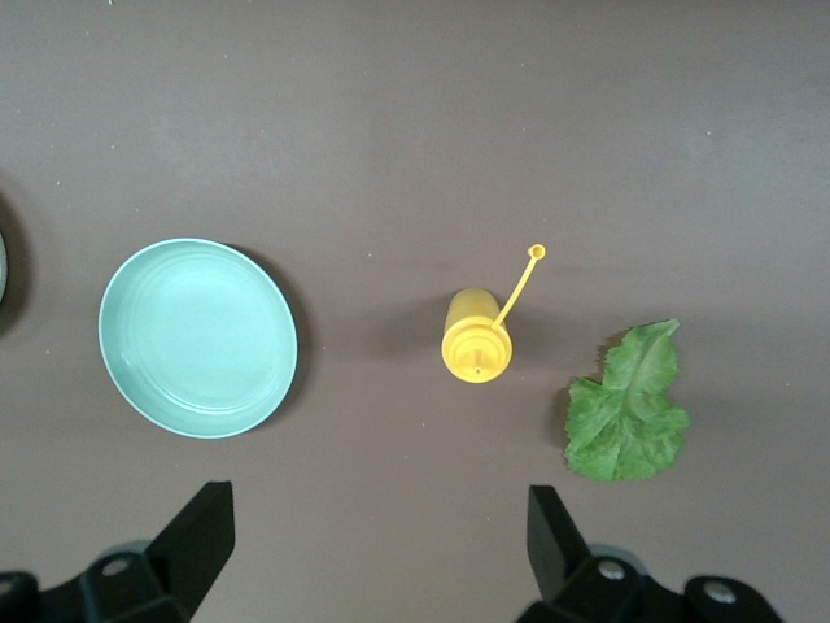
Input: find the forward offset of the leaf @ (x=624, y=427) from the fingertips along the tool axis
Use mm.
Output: 306
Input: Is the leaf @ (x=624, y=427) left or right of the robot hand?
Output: right
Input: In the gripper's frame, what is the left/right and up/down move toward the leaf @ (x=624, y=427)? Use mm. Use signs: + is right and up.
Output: [211, -86]
